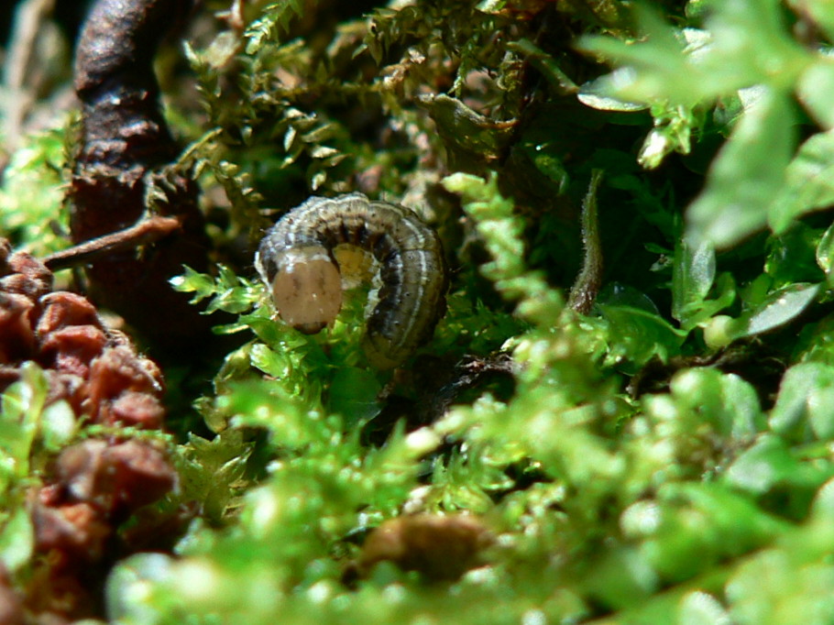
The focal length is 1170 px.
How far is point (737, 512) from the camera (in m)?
0.040
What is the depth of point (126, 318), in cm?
6.5
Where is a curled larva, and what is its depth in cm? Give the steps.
Pixel: (332, 259)
Edge pixels: (266, 235), (444, 305)
Apparent size = √((444 - 266)² + (305 - 235)²) = 191 px
Actual size ≈ 1.0 cm
Distance from the camera = focal length × actual size / apparent size = 1170 × 1.0 / 191 = 6.1 cm
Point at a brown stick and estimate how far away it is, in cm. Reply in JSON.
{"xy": [115, 243], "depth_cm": 6.2}
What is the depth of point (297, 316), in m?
0.059
